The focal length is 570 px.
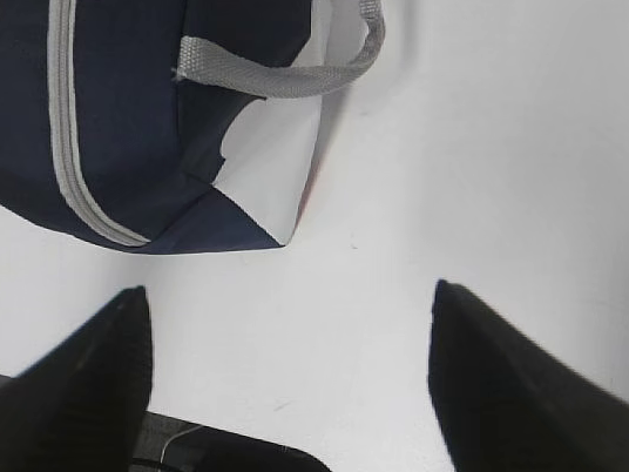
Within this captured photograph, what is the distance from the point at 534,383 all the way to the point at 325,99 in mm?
367

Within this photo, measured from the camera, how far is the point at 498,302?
376 millimetres

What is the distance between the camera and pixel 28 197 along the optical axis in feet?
0.93

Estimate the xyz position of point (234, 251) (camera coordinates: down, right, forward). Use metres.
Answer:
(0.012, -0.061, 0.436)

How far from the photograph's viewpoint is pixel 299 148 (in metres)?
0.38

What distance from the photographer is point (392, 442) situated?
15.17 inches

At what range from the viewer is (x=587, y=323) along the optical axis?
35.9 cm

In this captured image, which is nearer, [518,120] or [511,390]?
[511,390]

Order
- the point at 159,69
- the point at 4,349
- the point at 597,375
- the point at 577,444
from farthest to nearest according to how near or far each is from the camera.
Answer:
the point at 4,349 → the point at 597,375 → the point at 159,69 → the point at 577,444

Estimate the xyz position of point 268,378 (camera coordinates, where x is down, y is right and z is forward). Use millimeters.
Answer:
(101, -33, 416)

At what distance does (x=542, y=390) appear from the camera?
0.08 metres

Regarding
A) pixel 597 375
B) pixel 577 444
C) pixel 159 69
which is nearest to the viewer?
pixel 577 444

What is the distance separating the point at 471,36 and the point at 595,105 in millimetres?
93

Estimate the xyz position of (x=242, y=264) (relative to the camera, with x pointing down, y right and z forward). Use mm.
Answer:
(22, -54, 433)

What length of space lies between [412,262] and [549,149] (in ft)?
0.37

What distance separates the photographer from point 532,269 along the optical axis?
14.64 inches

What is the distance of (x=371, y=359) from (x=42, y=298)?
0.926 ft

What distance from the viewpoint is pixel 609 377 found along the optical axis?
13.88 inches

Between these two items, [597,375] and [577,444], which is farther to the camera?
[597,375]

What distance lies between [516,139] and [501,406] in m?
0.33

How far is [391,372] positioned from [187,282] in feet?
0.55

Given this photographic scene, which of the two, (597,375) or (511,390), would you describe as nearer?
(511,390)

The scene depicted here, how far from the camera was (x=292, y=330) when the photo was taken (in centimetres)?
41.5
